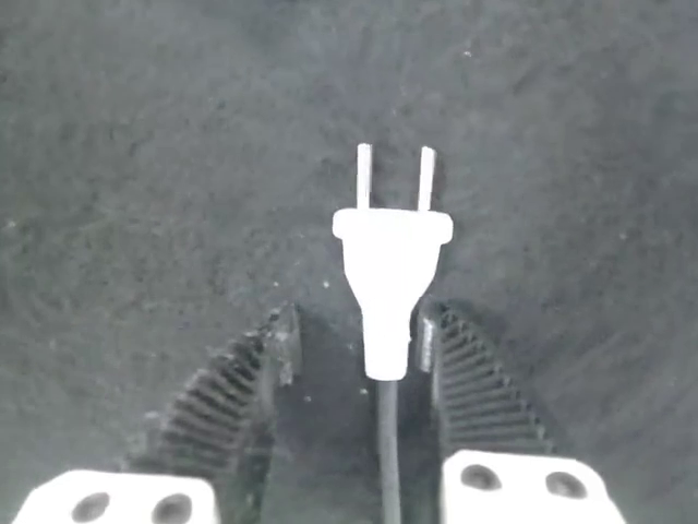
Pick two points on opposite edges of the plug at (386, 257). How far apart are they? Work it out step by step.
Real size ≈ 2.1 cm
Edge pixels: (343, 243), (434, 274)
Apparent size = sqrt((434 - 343)^2 + (274 - 243)^2) = 96 px
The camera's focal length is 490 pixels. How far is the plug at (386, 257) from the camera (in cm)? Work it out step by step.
Depth = focal length * real size / apparent size = 490 * 2.1 / 96 = 10.7 cm
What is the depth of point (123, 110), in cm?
10.2
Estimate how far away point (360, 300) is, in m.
0.114
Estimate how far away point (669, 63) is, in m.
0.105
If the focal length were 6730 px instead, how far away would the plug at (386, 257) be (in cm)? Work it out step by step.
Depth = focal length * real size / apparent size = 6730 * 2.1 / 96 = 147.2 cm
